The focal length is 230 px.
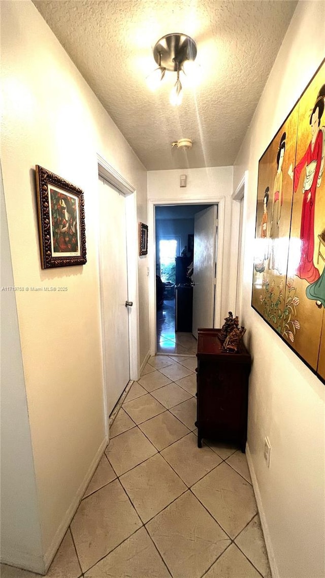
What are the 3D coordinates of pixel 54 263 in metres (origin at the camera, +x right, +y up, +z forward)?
(-0.47, 0.11, 0.99)

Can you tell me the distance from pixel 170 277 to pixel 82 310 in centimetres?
580

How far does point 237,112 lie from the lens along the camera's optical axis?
158 centimetres

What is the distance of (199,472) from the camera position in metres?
1.47

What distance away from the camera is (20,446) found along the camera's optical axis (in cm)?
92

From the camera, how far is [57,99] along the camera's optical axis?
1.02 m

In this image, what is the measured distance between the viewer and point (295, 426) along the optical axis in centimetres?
82

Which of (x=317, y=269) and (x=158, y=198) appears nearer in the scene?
(x=317, y=269)

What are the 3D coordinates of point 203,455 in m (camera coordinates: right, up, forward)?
(0.29, -1.16, 1.60)

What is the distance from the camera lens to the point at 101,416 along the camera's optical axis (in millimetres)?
1583

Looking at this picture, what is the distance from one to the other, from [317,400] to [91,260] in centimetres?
124

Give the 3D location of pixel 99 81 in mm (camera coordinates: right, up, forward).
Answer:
(-352, 1165, 1282)

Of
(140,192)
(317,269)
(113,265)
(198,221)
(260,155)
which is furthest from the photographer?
(198,221)

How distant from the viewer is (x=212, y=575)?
991mm

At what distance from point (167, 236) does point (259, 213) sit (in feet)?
17.6

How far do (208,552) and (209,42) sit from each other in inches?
93.2

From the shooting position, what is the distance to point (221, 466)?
1516mm

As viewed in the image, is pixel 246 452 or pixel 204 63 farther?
pixel 246 452

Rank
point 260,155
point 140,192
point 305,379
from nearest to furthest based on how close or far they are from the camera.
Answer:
1. point 305,379
2. point 260,155
3. point 140,192

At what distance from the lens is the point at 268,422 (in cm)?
112

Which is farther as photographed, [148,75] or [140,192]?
[140,192]

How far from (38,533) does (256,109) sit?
2.57 metres

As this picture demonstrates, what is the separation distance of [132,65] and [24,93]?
25.7 inches
